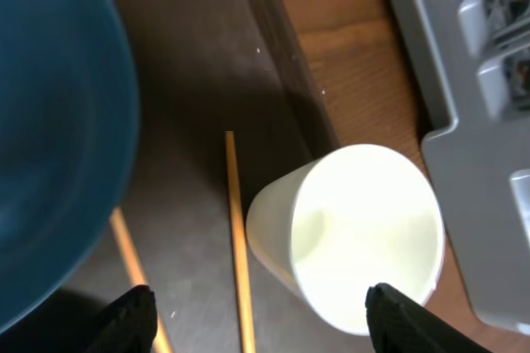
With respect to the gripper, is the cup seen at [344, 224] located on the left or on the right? Right.
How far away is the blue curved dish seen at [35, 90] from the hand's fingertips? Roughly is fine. 151 mm.
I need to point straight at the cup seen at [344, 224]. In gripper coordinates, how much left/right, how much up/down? Right by 49 mm, then down by 32 mm.
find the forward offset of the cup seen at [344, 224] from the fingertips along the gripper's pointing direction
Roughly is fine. 90 mm.
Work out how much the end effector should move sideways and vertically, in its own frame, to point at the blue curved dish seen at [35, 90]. Left by 109 mm, then up by 43 mm.
